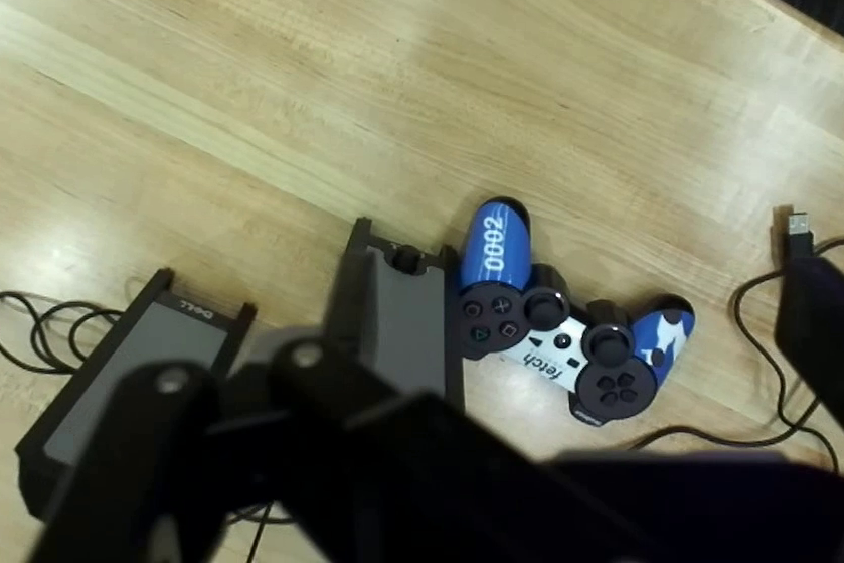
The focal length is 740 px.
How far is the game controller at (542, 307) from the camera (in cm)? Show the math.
Real span ~ 14.1 cm
Edges: (462, 261), (664, 379)
Apparent span = sqrt((664 - 462)**2 + (379 - 261)**2) = 234 px
Depth = focal length * real span / apparent span = 740 * 14.1 / 234 = 44.6 cm
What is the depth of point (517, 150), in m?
0.449
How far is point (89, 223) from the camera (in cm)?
45.4
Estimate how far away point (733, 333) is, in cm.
48.5
